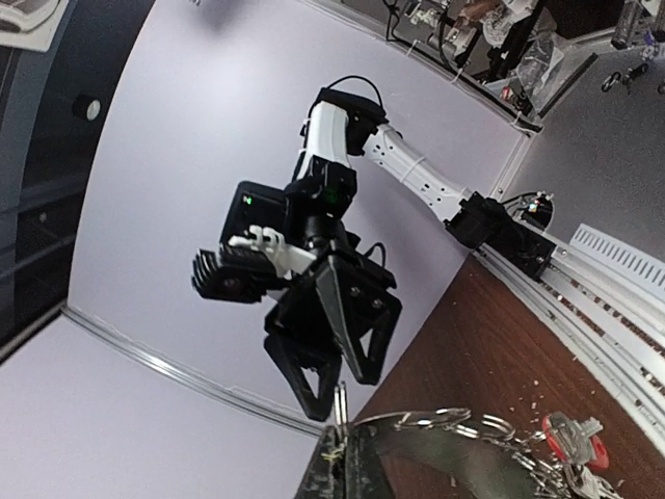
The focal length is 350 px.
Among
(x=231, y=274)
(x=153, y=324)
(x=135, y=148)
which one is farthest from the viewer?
(x=153, y=324)

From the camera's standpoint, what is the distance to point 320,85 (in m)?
0.680

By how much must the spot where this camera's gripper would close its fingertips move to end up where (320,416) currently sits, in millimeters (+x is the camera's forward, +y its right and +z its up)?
(124, -16, -52)

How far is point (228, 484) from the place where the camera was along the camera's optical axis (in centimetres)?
69.8

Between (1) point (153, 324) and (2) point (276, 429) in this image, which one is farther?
(2) point (276, 429)

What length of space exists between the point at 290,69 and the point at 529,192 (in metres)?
0.550

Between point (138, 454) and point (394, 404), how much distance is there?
62.4 centimetres

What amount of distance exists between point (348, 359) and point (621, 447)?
0.320 m

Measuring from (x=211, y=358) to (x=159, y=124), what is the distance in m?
0.634

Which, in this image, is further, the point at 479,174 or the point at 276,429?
the point at 276,429

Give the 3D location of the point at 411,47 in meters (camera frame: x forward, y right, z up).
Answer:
(0.631, 0.145, 0.445)

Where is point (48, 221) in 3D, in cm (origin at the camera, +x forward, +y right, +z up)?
(228.5, -255.7, 32.9)

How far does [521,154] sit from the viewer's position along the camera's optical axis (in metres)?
0.701

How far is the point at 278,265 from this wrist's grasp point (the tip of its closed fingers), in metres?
0.171

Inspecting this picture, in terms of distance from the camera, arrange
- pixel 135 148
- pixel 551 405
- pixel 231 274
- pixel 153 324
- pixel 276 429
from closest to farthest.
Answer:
1. pixel 231 274
2. pixel 551 405
3. pixel 135 148
4. pixel 153 324
5. pixel 276 429

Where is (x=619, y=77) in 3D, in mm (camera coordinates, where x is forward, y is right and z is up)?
(436, 503, 331)

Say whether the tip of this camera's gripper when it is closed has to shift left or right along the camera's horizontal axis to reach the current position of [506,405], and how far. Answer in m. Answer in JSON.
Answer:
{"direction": "right", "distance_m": 0.239}

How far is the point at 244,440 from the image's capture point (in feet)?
2.797

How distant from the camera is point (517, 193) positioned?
2.150 ft

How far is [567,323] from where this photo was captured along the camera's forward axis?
0.410m

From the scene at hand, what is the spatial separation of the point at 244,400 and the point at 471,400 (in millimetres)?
689

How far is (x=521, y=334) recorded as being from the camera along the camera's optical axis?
49.2cm

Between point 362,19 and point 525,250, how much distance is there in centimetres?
56.3

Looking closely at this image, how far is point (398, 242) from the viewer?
77.7 cm

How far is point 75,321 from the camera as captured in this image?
0.852 meters

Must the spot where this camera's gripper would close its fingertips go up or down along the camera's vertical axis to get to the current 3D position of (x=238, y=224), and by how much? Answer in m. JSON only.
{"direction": "up", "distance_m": 0.084}

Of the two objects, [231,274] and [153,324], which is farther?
[153,324]
